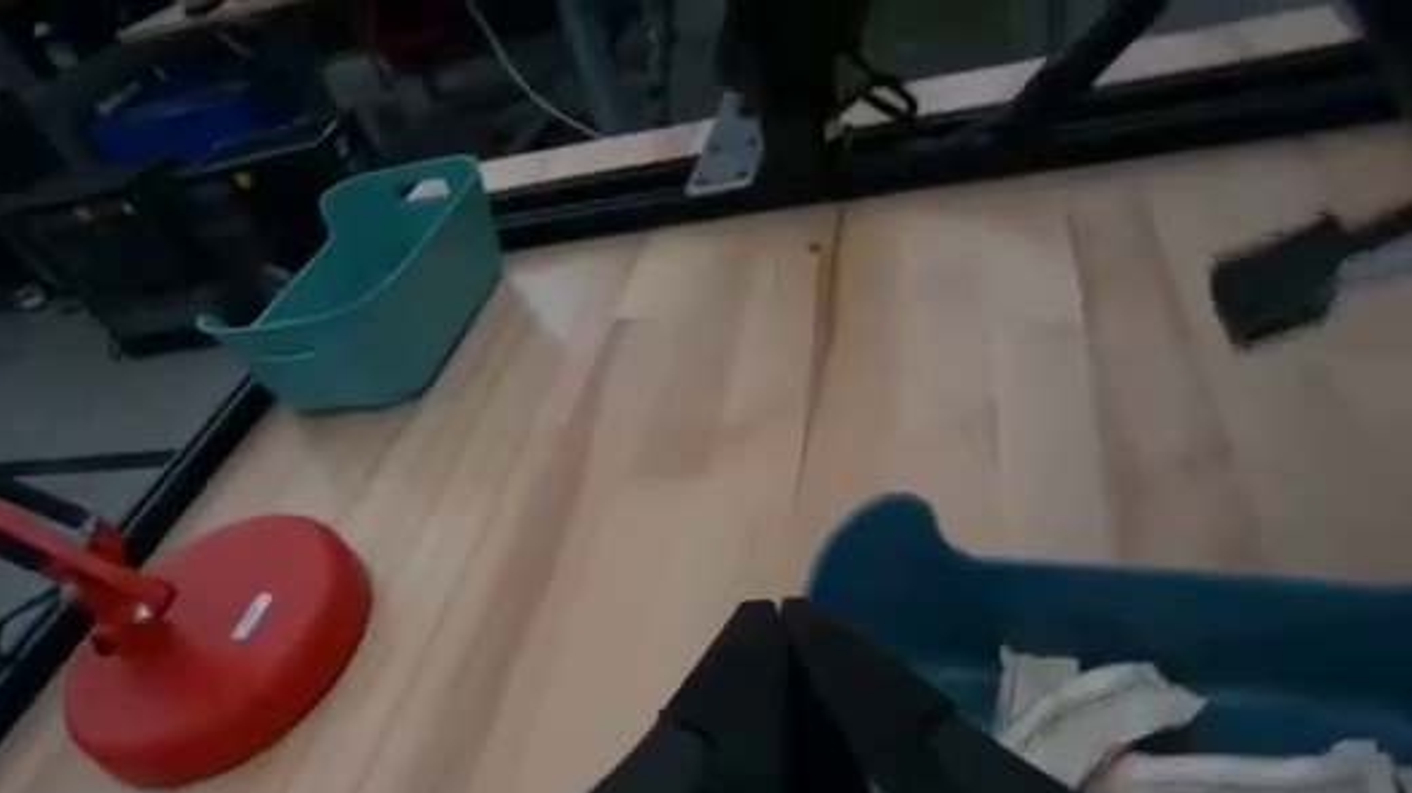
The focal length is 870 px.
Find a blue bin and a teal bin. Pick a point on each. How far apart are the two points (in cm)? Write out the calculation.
Blue bin: pixel (1321, 662), depth ≈ 26.5 cm
Teal bin: pixel (348, 345), depth ≈ 53.0 cm
Offset across the image ≈ 42.6 cm
Depth offset = 53.0 − 26.5 = 26.5 cm
Total distance = √(offset across the image² + depth offset²) = √(42.6² + 26.5²) = 50.2 cm
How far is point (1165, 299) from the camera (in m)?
0.441
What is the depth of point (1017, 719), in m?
0.283
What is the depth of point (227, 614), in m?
0.416
